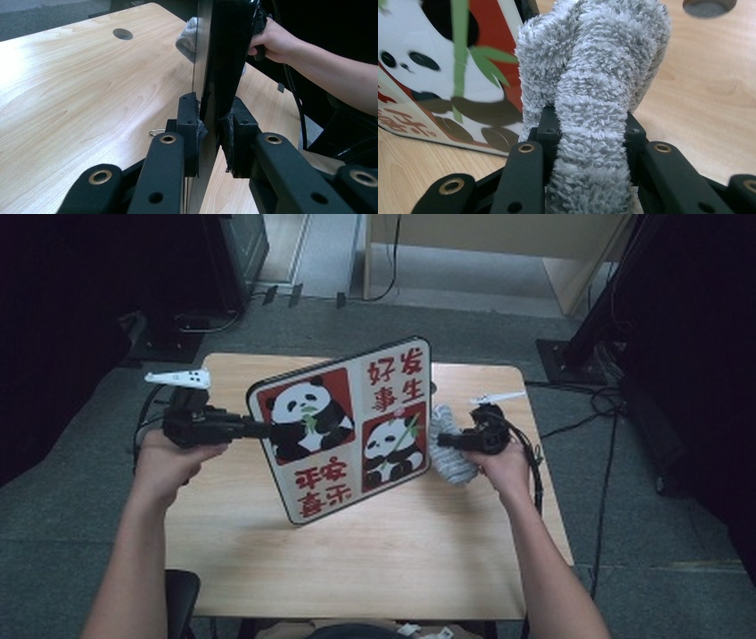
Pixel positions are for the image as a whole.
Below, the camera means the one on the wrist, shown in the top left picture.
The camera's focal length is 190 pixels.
Along the viewing direction, how far away is the surface at column 240, row 126 (cm)? Number only. 7.9
how much behind the thin dark board @ column 218, row 57 is the surface at column 159, row 22
Measure in cm. Number only. 51.9
In this photo, does the surface at column 351, row 90 lie less than 20cm from the point the shot was taken from? Yes or no? no
Which one is more in the foreground, the surface at column 93, row 83 or the surface at column 211, row 79? surface at column 211, row 79
